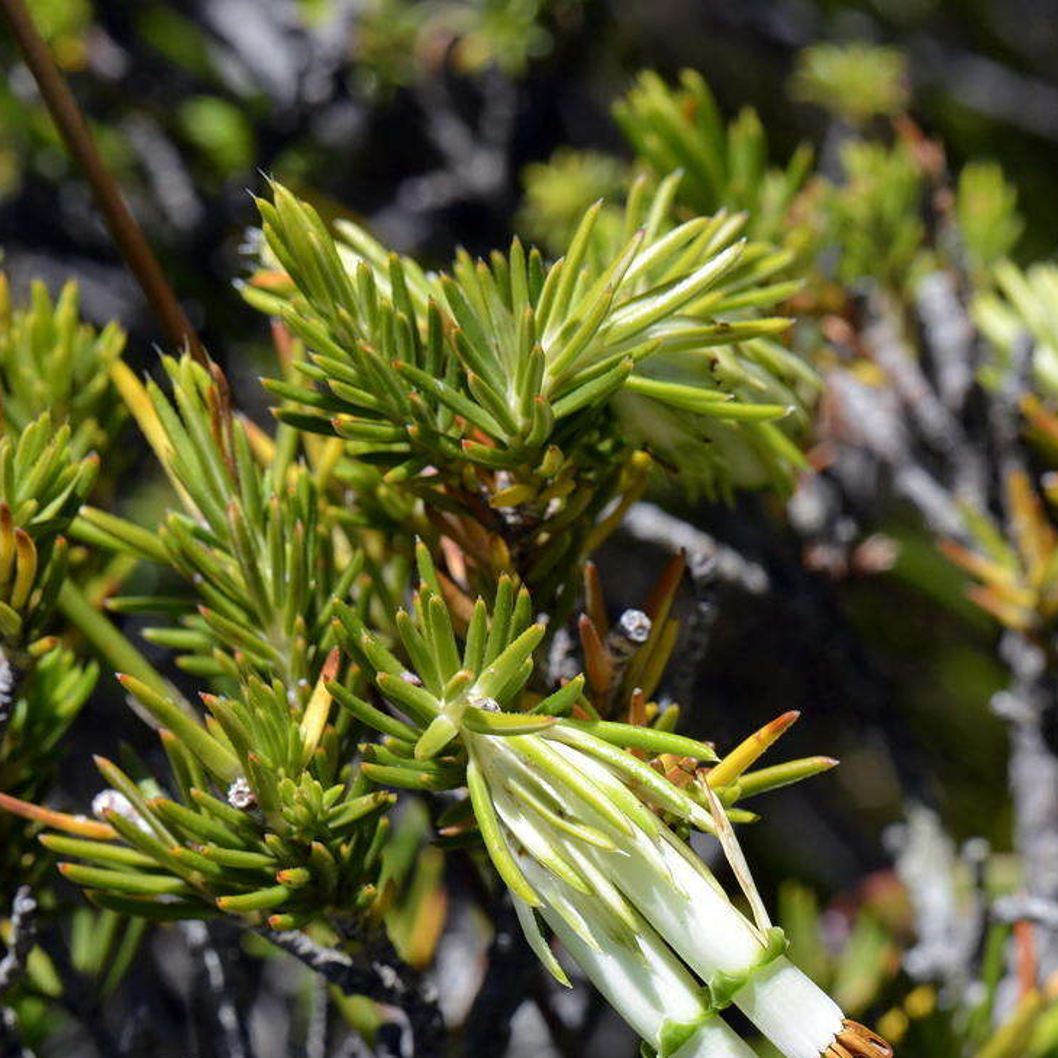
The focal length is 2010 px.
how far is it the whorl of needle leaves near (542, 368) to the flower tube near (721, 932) 0.031 m.
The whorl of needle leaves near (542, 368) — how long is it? 0.031 m.
